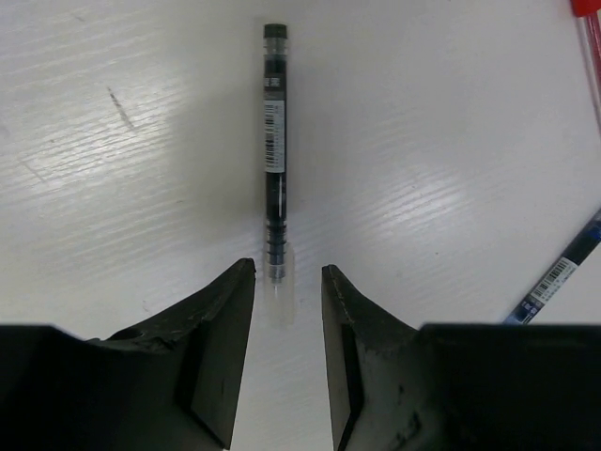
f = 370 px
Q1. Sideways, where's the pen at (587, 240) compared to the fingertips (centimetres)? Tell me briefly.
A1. About 17.6cm right.

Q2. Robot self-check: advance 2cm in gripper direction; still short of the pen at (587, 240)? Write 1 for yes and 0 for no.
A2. 1

